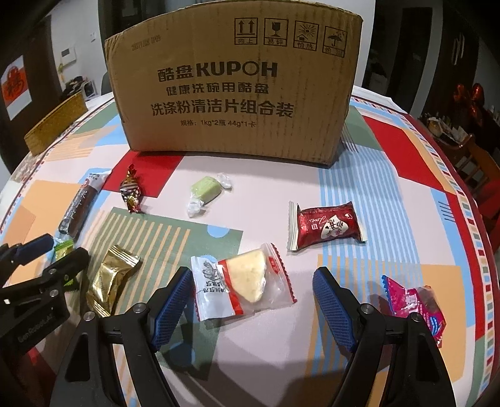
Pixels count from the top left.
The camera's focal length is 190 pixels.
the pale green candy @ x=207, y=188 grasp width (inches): 1
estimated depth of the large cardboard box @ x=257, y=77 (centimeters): 12
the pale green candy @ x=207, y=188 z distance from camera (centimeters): 15
